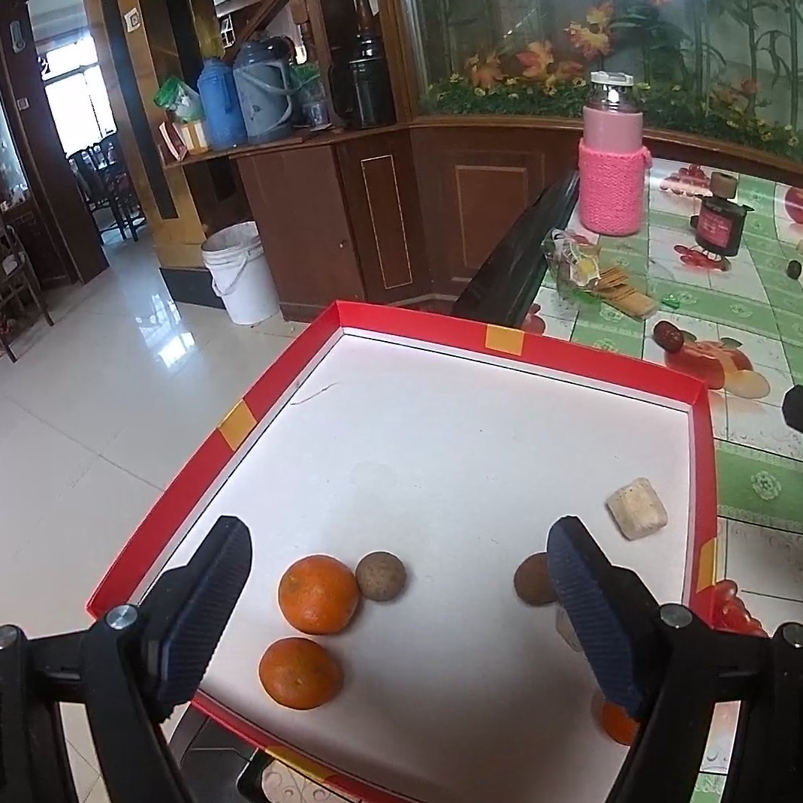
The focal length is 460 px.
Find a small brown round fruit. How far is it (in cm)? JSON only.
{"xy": [380, 575], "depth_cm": 18.4}
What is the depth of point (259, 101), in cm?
120.1
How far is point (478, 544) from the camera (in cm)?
21.2
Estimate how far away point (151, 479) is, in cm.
129.5
